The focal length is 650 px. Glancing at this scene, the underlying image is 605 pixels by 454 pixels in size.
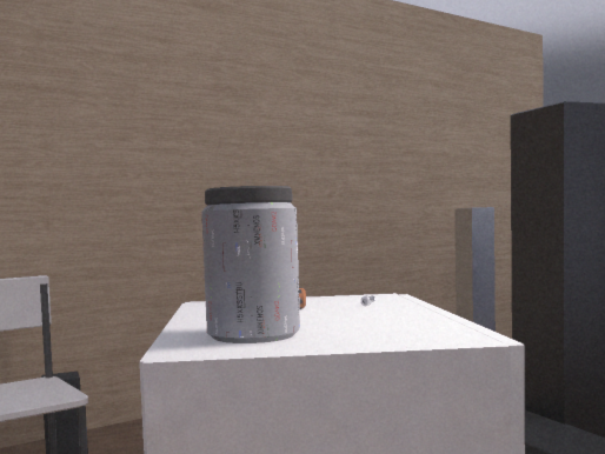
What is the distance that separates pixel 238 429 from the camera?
0.499 meters

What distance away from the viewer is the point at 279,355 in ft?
1.658

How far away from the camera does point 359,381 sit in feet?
1.666

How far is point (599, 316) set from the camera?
2.203 m

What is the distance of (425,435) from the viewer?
1.683 feet

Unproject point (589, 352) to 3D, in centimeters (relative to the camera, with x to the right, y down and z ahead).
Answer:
(96.1, 42.4, 218.7)

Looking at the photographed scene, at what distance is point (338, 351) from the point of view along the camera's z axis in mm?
518

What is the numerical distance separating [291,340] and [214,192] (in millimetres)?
147

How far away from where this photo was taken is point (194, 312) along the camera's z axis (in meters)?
0.778

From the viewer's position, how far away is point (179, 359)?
502 mm

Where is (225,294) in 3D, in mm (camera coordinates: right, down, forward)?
(-67, 60, 563)

